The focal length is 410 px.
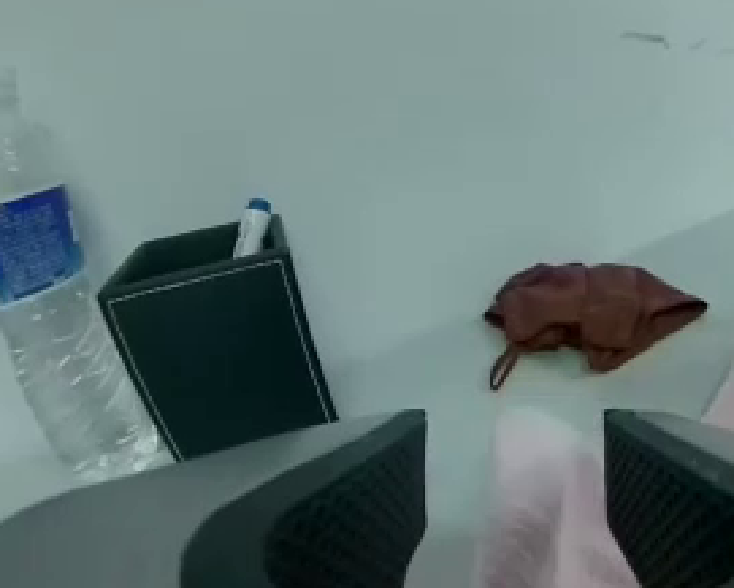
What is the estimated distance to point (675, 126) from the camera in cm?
33.3

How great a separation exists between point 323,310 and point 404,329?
0.216ft

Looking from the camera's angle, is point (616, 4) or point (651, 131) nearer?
point (616, 4)

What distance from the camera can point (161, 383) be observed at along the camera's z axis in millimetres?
194

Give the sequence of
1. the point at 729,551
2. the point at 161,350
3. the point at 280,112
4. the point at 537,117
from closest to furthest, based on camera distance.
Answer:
the point at 729,551 < the point at 161,350 < the point at 280,112 < the point at 537,117

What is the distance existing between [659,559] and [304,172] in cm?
25.8

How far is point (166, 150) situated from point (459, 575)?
0.26 meters

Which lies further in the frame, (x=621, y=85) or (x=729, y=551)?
(x=621, y=85)

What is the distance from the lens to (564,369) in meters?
0.25

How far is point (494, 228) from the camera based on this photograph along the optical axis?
316 mm

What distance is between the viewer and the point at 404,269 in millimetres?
307

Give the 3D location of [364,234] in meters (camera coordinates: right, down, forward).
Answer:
(-0.003, -0.041, 0.289)

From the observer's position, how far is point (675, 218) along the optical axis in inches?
15.06

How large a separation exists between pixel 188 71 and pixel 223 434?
19.5 centimetres

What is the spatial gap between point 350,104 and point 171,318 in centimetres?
16.3

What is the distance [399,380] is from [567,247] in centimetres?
19.8

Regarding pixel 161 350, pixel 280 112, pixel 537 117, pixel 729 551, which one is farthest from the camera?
pixel 537 117

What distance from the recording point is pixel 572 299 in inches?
11.27

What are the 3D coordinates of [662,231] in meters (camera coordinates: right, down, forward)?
(0.335, -0.064, 0.383)

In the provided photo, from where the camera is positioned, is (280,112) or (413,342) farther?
(413,342)

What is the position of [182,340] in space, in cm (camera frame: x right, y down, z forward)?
(-8.2, 2.1, 19.0)

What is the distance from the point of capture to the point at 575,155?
312 millimetres

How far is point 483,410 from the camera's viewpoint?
24.7 cm
